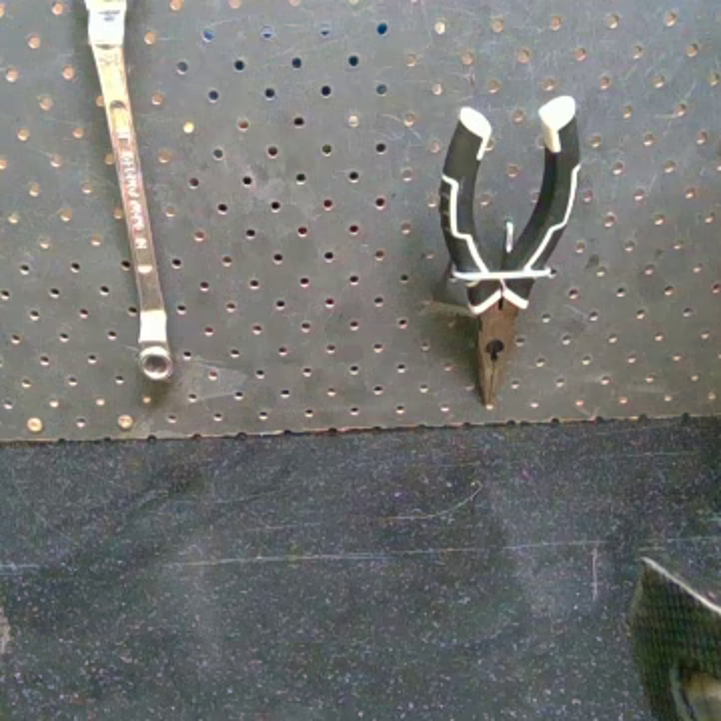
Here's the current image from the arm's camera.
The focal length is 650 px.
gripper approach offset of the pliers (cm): 23
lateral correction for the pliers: right
